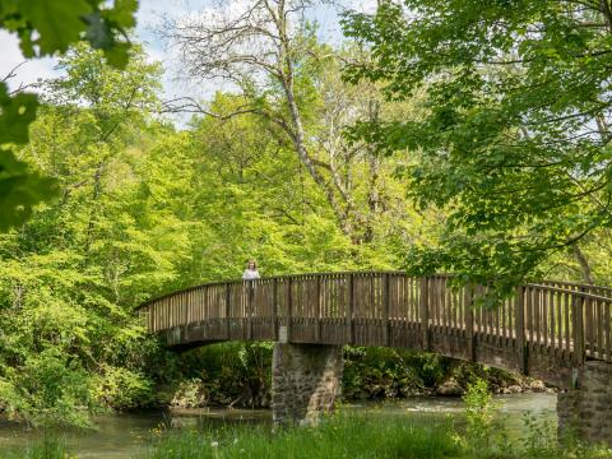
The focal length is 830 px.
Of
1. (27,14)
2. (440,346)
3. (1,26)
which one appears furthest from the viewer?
(440,346)

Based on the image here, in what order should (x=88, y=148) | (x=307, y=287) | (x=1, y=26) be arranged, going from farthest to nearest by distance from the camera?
(x=88, y=148), (x=307, y=287), (x=1, y=26)

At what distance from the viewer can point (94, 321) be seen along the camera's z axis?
790 inches

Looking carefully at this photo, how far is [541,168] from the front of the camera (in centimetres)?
826

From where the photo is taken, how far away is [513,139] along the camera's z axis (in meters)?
8.44

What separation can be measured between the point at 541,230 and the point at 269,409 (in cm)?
1524

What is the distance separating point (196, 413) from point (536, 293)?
444 inches

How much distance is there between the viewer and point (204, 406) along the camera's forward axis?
2256 centimetres

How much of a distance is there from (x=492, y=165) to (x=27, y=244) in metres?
15.8

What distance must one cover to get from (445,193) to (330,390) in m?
11.0

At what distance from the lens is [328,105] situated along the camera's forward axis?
80.2ft

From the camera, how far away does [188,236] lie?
23276 millimetres

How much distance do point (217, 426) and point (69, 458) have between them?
26.5 ft

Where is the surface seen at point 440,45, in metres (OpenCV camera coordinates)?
(1.53, -2.10, 9.48)

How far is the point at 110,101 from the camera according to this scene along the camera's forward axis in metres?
23.0

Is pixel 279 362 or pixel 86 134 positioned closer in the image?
pixel 279 362

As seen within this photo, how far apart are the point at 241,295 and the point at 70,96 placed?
7877 millimetres

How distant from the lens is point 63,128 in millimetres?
22589

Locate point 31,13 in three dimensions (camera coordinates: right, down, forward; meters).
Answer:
(-0.36, -0.29, 1.09)

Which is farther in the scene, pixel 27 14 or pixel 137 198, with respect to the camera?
pixel 137 198

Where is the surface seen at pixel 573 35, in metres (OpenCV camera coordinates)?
(2.49, -1.81, 7.81)

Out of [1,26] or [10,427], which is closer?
[1,26]

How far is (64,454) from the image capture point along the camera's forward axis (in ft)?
31.4
